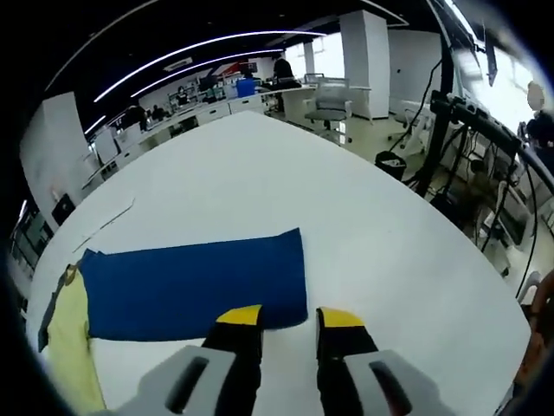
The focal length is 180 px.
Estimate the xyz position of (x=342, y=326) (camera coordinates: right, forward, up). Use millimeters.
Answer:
(29, 82, -56)

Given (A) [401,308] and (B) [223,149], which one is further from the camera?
(B) [223,149]

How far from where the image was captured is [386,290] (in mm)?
123

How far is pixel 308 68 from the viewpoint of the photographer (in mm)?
3972

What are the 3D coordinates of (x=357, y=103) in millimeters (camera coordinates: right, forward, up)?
(1414, 2913, 2366)

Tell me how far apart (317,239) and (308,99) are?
2.67 meters

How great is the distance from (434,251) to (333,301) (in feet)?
0.38

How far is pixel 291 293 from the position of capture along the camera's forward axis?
13.5 centimetres

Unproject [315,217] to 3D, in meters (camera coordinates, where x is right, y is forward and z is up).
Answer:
(0.031, 0.194, 0.004)

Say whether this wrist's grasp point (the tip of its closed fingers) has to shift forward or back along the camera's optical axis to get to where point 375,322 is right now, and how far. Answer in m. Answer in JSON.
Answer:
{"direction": "back", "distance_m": 0.020}

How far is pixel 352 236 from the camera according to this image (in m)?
0.17

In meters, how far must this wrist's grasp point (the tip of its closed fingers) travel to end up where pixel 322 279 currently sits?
0.02

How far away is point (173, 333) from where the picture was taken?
114mm

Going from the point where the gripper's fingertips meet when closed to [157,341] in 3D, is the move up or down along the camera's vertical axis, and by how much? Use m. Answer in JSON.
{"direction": "down", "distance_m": 0.054}

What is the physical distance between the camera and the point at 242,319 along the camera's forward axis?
0.278 feet

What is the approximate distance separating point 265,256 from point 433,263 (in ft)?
0.54

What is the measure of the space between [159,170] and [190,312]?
0.45 metres

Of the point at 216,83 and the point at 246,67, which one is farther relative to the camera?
the point at 216,83

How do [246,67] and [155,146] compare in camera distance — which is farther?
[246,67]

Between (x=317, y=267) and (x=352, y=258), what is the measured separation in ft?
0.11

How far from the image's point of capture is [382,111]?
305.4 centimetres

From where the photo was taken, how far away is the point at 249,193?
0.24 meters

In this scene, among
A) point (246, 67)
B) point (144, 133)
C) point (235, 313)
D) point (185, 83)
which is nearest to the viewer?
point (235, 313)

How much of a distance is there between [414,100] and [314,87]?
2720 millimetres

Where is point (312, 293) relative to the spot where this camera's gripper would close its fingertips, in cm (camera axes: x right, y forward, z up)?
(0.9, 0.6, -0.1)

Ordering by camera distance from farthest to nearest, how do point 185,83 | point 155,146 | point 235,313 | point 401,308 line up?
point 185,83
point 155,146
point 401,308
point 235,313

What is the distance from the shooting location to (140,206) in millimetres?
280
